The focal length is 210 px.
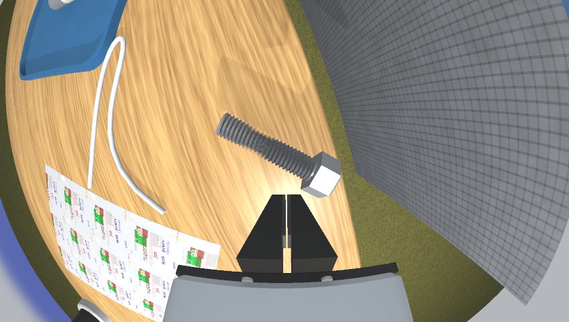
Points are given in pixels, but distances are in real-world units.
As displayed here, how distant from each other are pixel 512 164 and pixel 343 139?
36.72 inches

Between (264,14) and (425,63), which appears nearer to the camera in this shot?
(264,14)

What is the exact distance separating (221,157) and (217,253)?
103mm

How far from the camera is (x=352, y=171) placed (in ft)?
3.83

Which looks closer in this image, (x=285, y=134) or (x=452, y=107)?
(x=285, y=134)

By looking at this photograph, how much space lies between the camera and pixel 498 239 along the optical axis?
0.24 m

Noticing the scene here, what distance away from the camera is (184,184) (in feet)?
0.58

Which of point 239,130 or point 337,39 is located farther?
point 337,39

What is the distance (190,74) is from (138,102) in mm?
60

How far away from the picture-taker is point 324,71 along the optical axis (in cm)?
103.9

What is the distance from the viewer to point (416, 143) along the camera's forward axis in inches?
20.10

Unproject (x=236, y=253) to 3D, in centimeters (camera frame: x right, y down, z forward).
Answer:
(-4.9, 9.6, 19.7)

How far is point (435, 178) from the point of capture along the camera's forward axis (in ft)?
1.50

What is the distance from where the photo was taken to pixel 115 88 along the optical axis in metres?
0.15

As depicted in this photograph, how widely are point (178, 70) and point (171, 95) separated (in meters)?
0.02

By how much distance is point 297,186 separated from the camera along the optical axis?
18.5cm

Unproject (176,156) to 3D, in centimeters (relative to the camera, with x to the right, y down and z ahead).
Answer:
(-9.8, -0.4, 17.2)

